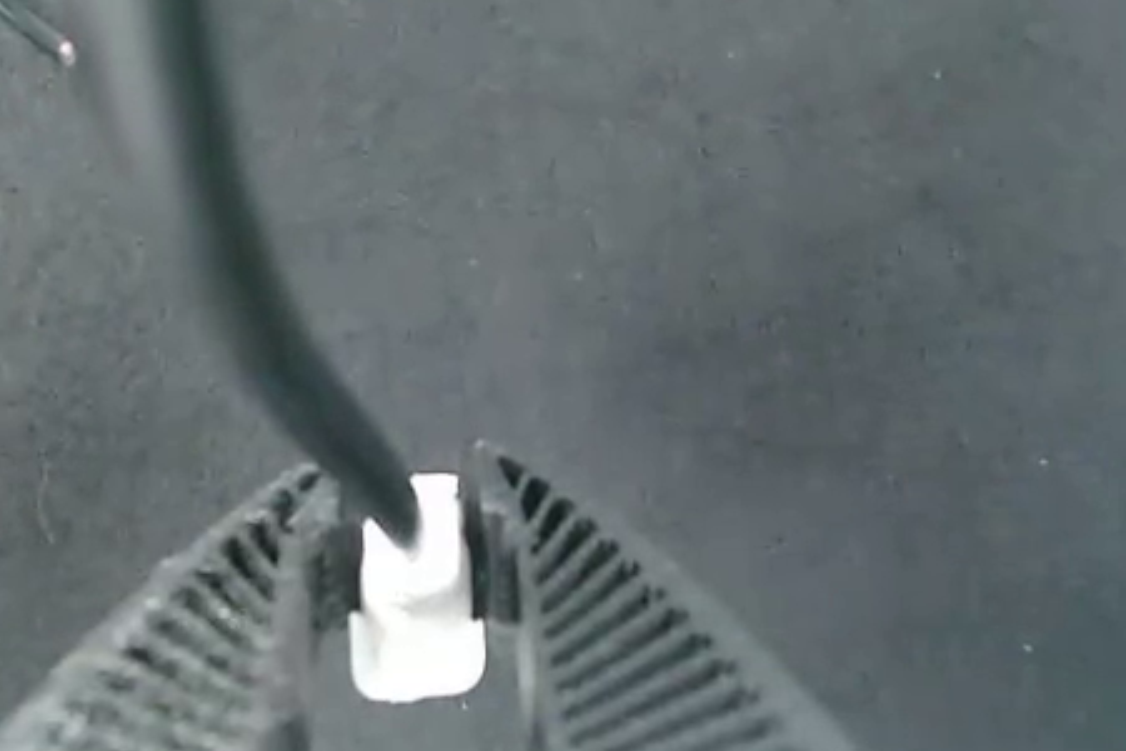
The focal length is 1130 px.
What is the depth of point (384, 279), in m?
0.238
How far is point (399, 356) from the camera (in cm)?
23.5
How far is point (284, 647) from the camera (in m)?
0.097
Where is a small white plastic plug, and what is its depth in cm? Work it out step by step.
Pixel: (419, 629)
Endpoints: (359, 588), (471, 588)
Size in the image = 471 - 359 = 112 px
Physical size ≈ 1.2 cm
Distance = focal length · physical size / size in the image = 1130 · 1.2 / 112 = 12.1 cm
